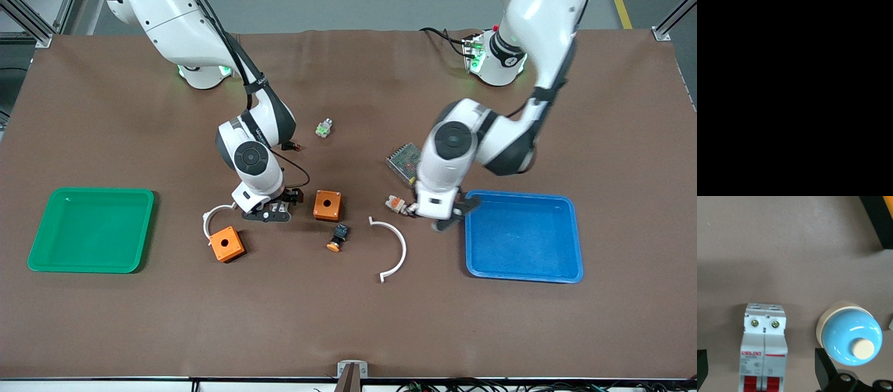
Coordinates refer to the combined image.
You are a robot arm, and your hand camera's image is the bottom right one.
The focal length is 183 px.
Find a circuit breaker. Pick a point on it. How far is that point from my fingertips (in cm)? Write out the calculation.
Where the fingertips would meet: at (761, 352), depth: about 16.4 cm
Circuit breaker: at (764, 346), depth: about 14.2 cm
Forward = object depth - fingertip depth = 14.2 - 16.4 = -2.2 cm
Right of the fingertips: about 0.4 cm
Down from the fingertips: about -1.2 cm
Straight-line distance = sqrt(forward^2 + right^2 + down^2) = sqrt((-2.2)^2 + 0.4^2 + (-1.2)^2) = 2.5 cm
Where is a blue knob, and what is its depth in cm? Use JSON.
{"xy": [851, 334], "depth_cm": 16.9}
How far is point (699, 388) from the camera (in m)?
0.132
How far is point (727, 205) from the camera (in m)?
0.175
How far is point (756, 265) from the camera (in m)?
0.187
